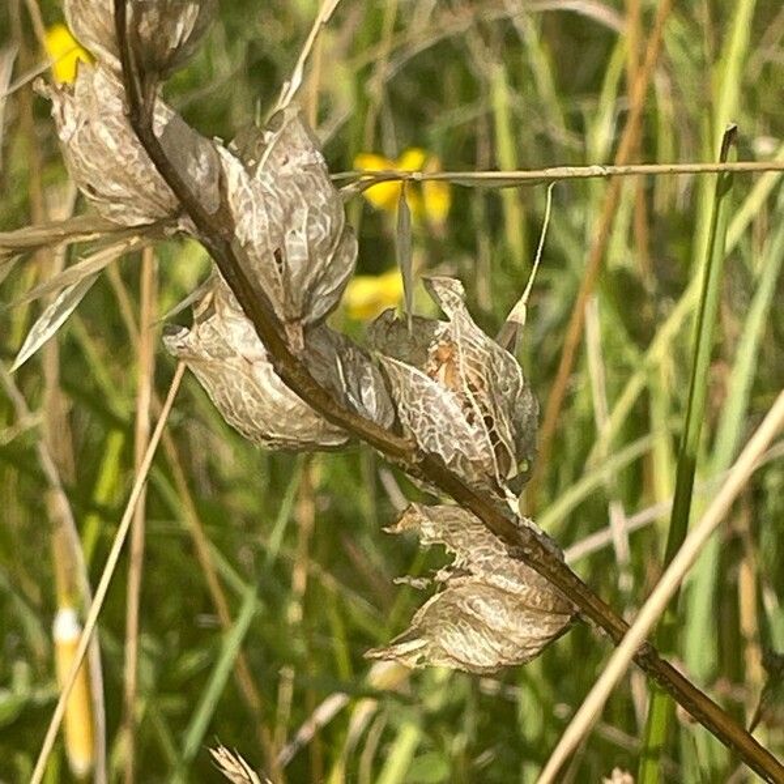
- Which one is deeper in the image, the green grass blade at (218, 681) or the papery seed capsule at (290, 221)?
= green grass blade
- Estimate the physical length of the papery seed capsule at (290, 221) from the picture. Report lengths in mm. Roughly is fine.
= 14
- Say how far the papery seed capsule at (290, 221) is from the green grass blade at (218, 681). Report lengths in mm. Roughly is fine.
= 93
